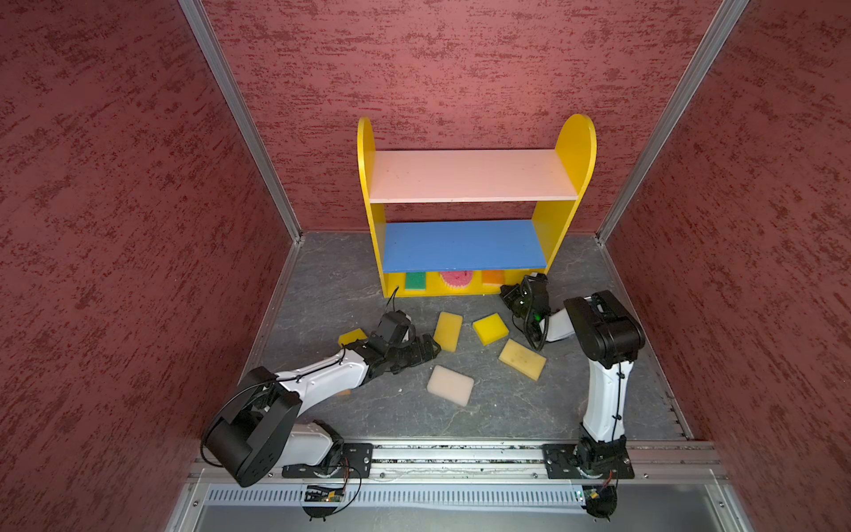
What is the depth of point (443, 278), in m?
1.061
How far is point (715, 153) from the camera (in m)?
0.780
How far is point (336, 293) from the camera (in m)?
1.063
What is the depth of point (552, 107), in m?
0.895
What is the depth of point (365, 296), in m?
1.049
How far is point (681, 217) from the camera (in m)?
0.886
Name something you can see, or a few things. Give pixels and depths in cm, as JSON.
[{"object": "smiley face sponge", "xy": [459, 280], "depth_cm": 103.6}, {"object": "green yellow sponge", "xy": [415, 281], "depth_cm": 106.1}, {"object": "tan yellow sponge", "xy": [528, 363], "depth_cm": 89.1}, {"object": "pale pink sponge", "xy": [454, 387], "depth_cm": 85.5}]
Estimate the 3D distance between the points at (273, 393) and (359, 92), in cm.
76.2
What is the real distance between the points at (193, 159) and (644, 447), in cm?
127.8
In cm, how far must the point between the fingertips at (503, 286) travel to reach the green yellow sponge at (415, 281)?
29.3
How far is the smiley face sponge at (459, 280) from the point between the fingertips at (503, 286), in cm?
15.0
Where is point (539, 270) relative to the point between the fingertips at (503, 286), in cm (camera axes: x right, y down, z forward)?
9.5, -5.6, -7.4
